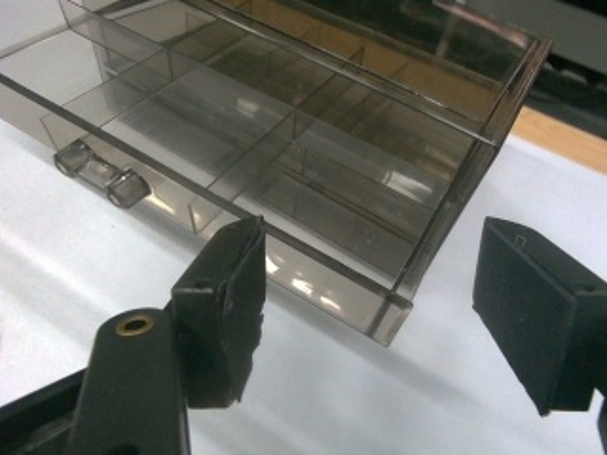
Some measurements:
Query: From the camera's point of view, is the surface at x=209, y=435 more than 80 millimetres away?
Result: yes
Query: The surface at x=298, y=21 is how far from the surface at x=526, y=76, in millimetres? A rough figure will do. Answer in a sentence.
Result: The distance from the surface at x=526, y=76 to the surface at x=298, y=21 is 163 millimetres.
Query: Quick one: depth of the surface at x=148, y=270, in millimetres? A rough figure will do. Answer in a sentence.
Result: From where the picture was taken, the surface at x=148, y=270 is about 219 millimetres away.
